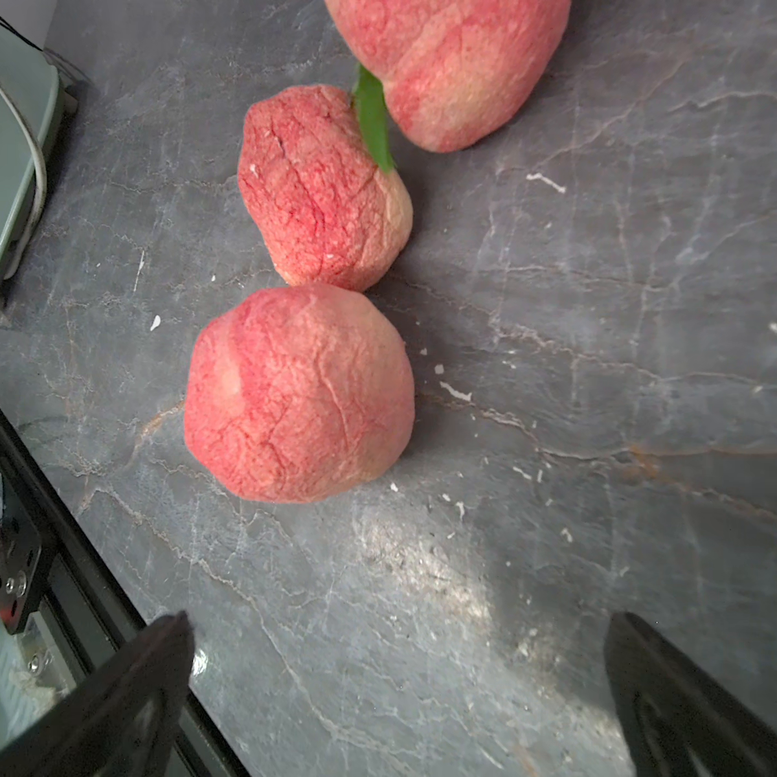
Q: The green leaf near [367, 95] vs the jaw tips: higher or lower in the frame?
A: Higher
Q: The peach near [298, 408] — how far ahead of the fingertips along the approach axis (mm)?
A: Approximately 40mm
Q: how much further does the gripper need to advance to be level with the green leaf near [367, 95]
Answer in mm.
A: Approximately 98mm
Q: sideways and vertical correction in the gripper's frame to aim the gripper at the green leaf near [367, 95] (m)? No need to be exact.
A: Left by 0.01m / up by 0.10m
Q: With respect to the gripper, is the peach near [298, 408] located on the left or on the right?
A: Left
